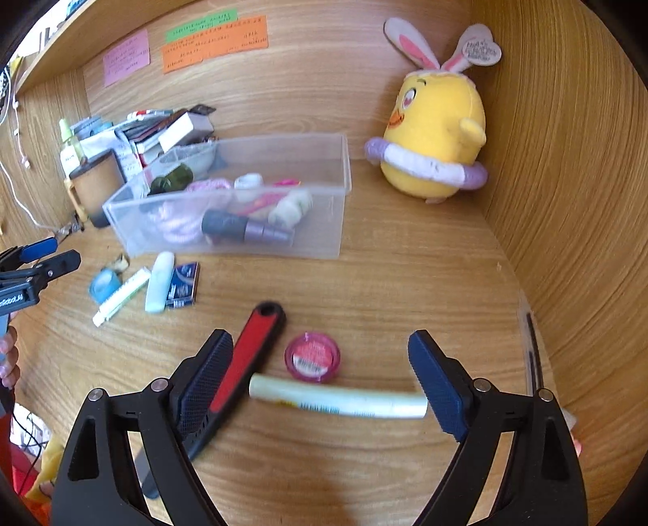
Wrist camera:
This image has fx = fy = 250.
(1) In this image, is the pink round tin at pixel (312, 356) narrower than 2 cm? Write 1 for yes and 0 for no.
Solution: 0
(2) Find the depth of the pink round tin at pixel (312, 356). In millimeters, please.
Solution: About 152 mm from the camera.
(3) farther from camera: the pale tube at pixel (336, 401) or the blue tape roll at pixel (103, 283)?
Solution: The blue tape roll, by depth.
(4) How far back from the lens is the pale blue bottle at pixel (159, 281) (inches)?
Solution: It's 7.8 in away.
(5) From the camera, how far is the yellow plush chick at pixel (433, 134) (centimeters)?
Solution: Estimated at 21.6 cm.
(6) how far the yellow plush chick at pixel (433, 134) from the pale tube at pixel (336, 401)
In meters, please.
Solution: Around 0.259 m, point to point.
